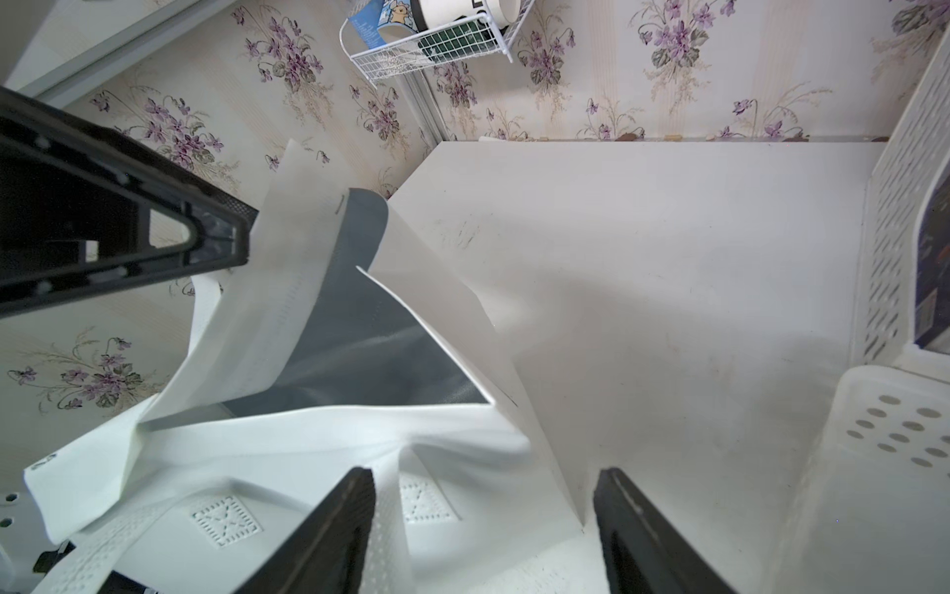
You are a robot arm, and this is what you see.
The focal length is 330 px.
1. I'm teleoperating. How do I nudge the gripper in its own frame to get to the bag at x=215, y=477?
5.0 in to the left, then 2.3 in down, then 1.7 in forward
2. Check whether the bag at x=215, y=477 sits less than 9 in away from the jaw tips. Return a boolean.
true
